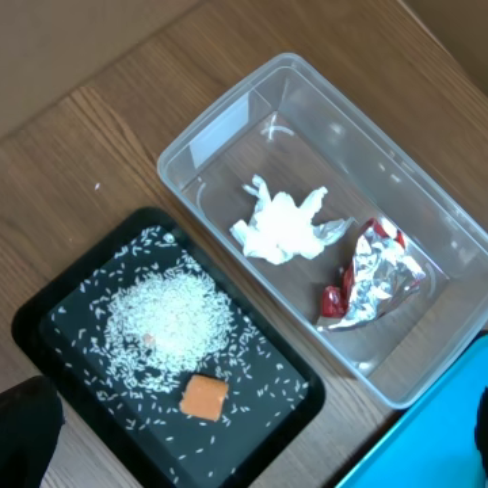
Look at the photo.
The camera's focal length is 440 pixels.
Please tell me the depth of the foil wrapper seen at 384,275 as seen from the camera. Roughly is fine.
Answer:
44 centimeters.
